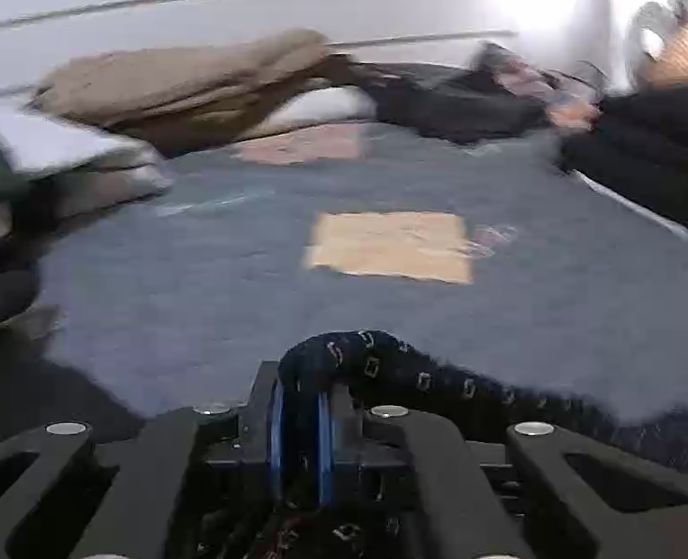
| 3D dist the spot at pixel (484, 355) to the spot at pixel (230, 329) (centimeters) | 23.7 |
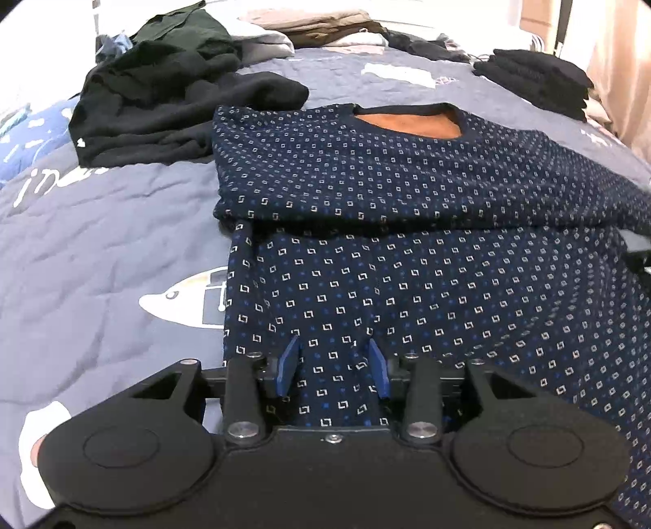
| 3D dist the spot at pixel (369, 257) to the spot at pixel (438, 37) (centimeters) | 177.7 |
